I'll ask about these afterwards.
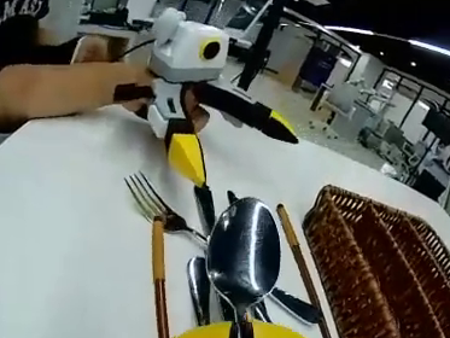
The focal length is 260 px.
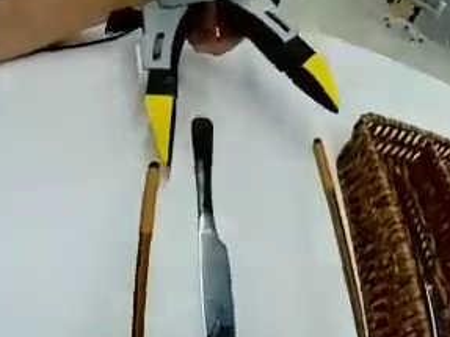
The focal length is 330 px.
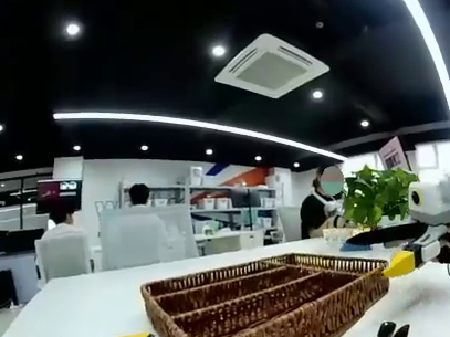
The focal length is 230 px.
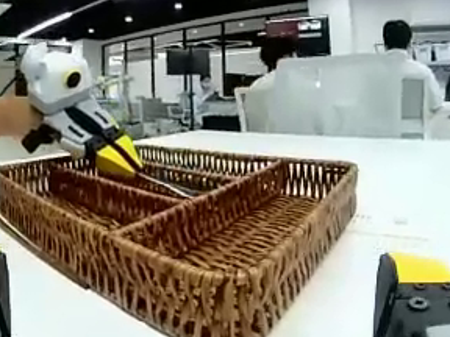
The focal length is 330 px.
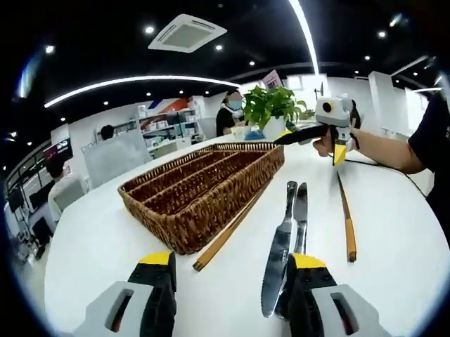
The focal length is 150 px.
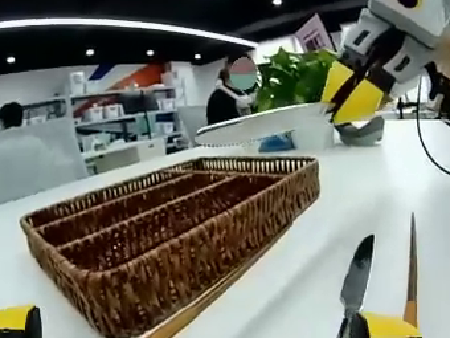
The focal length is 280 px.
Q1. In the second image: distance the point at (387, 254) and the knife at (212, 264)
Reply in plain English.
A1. A string stretched from the point at (387, 254) to the knife at (212, 264) would measure 0.4 feet.

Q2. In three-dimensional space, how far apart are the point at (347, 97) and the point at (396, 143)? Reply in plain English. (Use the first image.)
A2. Between the point at (347, 97) and the point at (396, 143), the distance is 3.6 feet.

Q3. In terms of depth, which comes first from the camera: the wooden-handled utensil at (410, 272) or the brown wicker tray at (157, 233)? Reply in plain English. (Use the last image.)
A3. Depth-wise, of the wooden-handled utensil at (410, 272) and the brown wicker tray at (157, 233), the nearer is the wooden-handled utensil.

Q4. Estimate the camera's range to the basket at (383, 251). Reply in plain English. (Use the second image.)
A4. The basket at (383, 251) is at a depth of 0.6 feet.

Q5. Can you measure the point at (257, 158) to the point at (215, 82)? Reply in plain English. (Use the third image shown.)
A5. Going straight from the point at (257, 158) to the point at (215, 82) covers 9.1 feet.

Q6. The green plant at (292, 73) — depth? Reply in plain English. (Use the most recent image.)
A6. The green plant at (292, 73) lies at roughly 2.4 feet from the camera.

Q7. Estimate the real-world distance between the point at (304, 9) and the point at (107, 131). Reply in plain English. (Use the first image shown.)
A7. Measured point to point, the point at (304, 9) and the point at (107, 131) are 17.4 feet apart.

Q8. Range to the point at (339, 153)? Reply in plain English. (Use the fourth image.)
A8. Along the camera's viewing axis, the point at (339, 153) is 2.4 feet out.

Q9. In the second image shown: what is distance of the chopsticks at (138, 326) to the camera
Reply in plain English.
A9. The range from the camera to the chopsticks at (138, 326) is 0.5 feet.

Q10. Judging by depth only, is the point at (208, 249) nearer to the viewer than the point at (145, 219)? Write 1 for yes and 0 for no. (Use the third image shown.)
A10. 0

